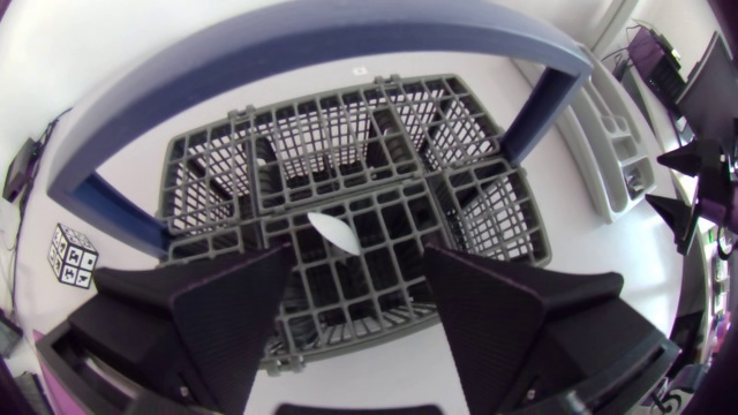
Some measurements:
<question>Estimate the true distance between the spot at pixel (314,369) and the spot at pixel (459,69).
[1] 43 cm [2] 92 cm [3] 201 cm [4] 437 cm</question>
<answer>1</answer>
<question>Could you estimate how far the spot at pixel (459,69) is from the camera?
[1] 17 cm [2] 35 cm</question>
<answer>2</answer>
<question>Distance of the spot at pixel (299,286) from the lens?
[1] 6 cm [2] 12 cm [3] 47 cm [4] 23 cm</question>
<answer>2</answer>
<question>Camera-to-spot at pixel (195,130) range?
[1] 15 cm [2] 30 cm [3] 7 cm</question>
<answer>1</answer>
